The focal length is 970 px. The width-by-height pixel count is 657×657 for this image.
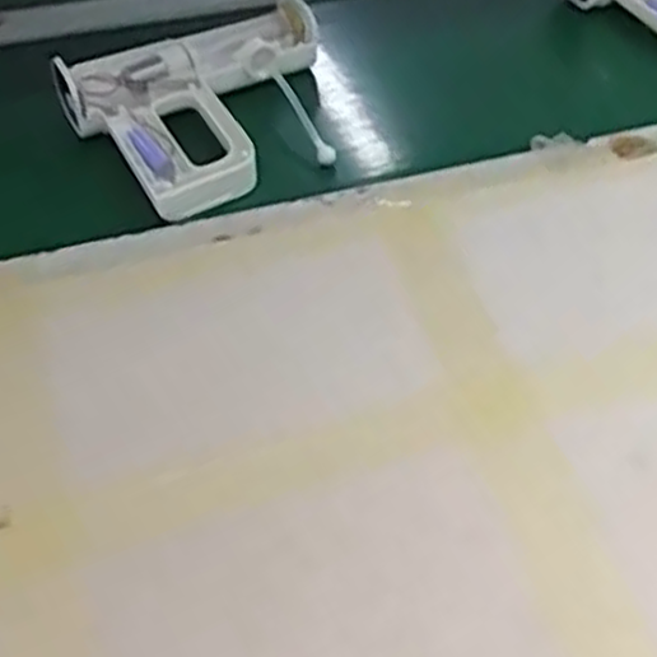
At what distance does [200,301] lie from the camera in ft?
2.015

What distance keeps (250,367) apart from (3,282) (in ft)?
0.647

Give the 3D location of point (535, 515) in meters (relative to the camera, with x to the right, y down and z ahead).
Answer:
(0.110, 0.099, 0.509)

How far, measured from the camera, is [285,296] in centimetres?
60.1

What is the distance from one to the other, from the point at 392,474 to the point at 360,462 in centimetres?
1.8

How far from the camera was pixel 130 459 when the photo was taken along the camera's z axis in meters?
0.556

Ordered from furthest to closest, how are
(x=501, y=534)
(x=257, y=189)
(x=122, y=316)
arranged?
(x=257, y=189)
(x=122, y=316)
(x=501, y=534)

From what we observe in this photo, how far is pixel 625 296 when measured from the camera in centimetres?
63.5

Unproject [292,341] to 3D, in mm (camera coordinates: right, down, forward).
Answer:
(-21, 8, 582)

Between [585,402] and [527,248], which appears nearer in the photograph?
[585,402]

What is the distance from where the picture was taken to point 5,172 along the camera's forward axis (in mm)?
633

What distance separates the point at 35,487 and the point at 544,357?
0.301 metres

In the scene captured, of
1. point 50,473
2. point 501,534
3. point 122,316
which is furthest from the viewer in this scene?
point 122,316

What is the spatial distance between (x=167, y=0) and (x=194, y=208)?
0.395 meters

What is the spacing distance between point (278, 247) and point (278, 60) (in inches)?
10.29

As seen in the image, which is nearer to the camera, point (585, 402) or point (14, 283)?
point (585, 402)

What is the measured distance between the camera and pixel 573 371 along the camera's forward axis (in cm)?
57.7

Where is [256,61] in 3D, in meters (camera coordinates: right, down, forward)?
(-0.060, -0.226, 0.832)

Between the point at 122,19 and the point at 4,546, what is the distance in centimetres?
63.7

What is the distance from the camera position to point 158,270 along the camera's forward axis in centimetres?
65.2

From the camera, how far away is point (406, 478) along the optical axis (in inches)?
19.97

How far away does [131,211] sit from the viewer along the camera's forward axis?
692 mm

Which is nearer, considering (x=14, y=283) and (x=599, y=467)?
(x=599, y=467)
